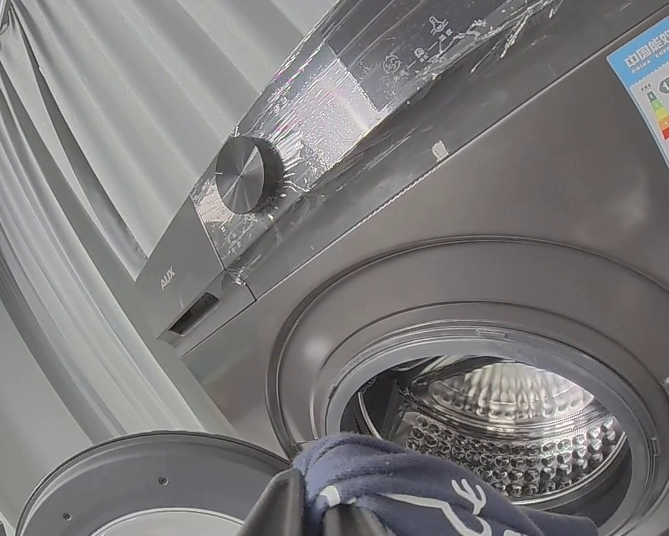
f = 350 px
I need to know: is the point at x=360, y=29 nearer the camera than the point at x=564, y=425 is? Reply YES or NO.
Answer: YES
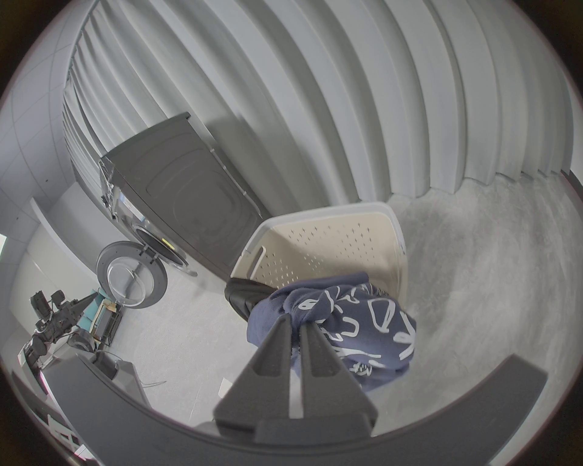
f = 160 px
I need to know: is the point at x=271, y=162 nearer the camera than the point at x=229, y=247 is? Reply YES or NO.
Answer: NO
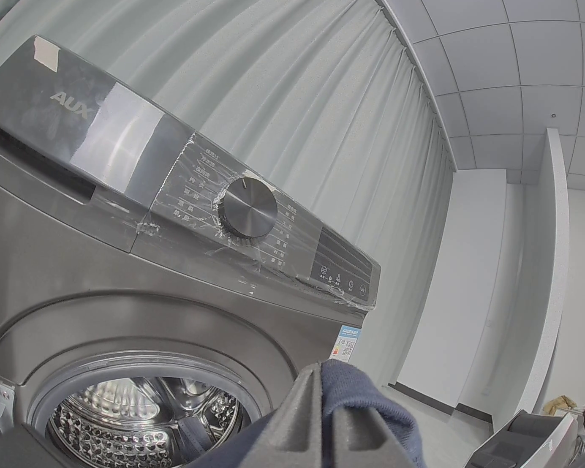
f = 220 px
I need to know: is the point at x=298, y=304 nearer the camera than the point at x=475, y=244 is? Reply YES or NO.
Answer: YES
